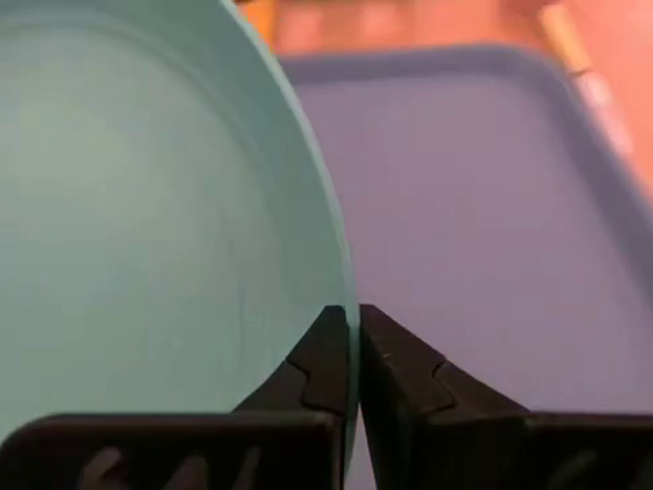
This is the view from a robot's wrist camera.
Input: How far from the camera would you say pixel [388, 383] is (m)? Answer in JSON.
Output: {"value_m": 0.073}
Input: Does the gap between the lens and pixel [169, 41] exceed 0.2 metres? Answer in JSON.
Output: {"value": false}
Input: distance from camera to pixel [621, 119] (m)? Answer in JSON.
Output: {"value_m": 0.362}
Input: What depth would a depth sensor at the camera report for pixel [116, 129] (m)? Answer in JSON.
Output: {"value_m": 0.129}
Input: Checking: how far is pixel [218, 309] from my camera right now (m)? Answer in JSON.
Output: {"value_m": 0.127}
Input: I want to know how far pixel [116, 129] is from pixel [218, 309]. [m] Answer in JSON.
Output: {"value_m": 0.062}
